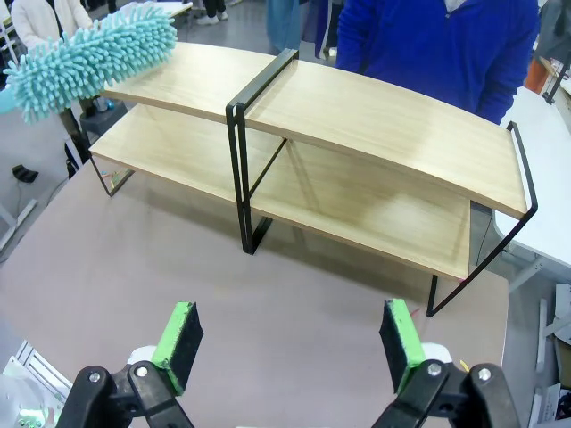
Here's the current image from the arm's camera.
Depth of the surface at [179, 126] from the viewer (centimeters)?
67 centimeters
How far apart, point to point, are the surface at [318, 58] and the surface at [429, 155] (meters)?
2.70 meters
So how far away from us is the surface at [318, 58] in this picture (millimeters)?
2678 millimeters
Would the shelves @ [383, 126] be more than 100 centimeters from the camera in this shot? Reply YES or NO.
NO
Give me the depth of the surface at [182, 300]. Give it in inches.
24 inches
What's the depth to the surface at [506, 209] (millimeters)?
334 millimeters
